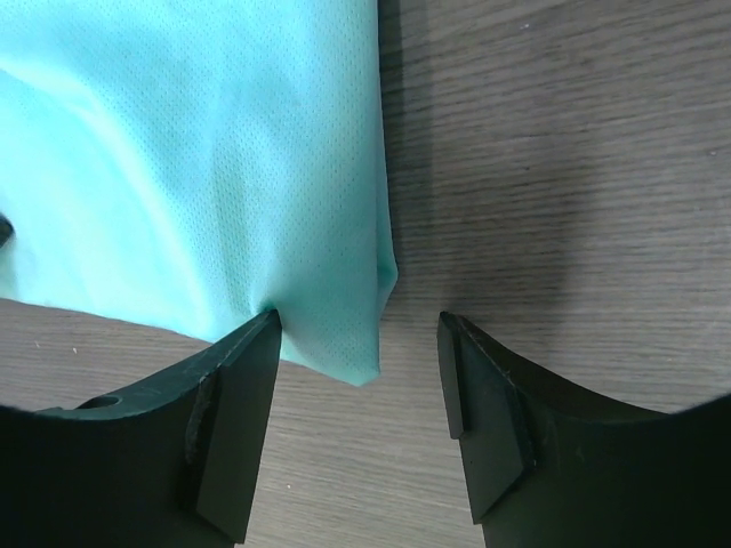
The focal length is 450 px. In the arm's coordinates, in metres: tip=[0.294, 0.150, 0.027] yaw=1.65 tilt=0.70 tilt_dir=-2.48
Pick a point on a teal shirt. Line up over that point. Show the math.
Teal shirt: pixel (195, 160)
Spot straight below the gripper: (358, 327)
Gap right in the picture ~ -0.048 m
Gap up in the picture ~ 0.053 m
Picture right, in the arm's axes = (cos(yaw), sin(yaw)) = (cos(1.65), sin(1.65)) = (-0.079, 0.997)
Picture up, in the arm's axes = (-sin(yaw), cos(yaw)) = (-0.997, -0.079)
Move = gap right * picture right + gap up * picture up = -0.048 * (-0.079, 0.997) + 0.053 * (-0.997, -0.079) = (-0.049, -0.052) m
Target = tip + move = (0.294, 0.150) + (-0.049, -0.052) = (0.245, 0.098) m
Length of the move = sqrt((-0.049)**2 + (-0.052)**2) = 0.071 m
Lined up before the move (within 0.02 m)? 0.071 >= 0.02, so no
